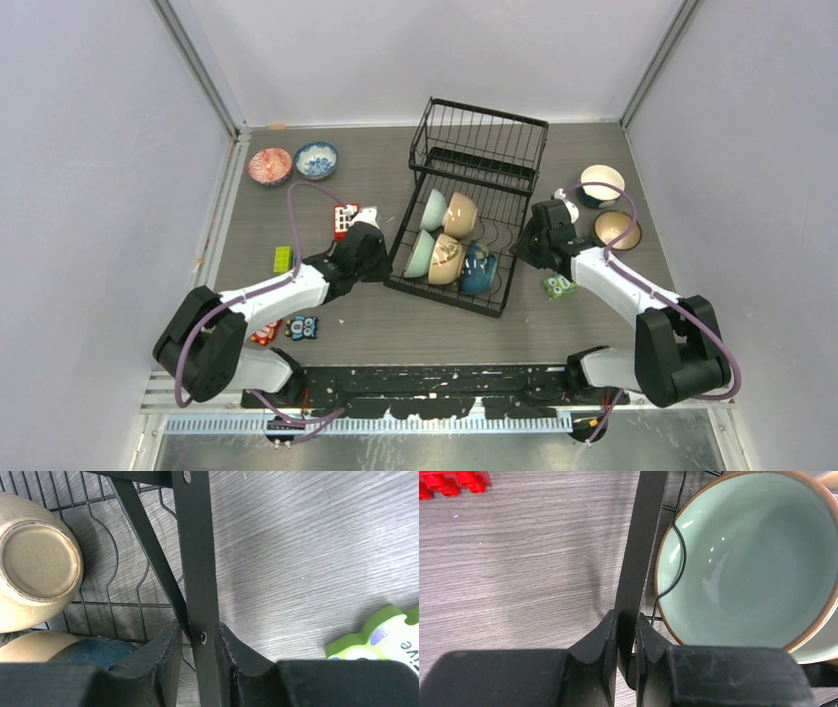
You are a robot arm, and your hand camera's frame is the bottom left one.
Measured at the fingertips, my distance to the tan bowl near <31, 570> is 13.5 cm.
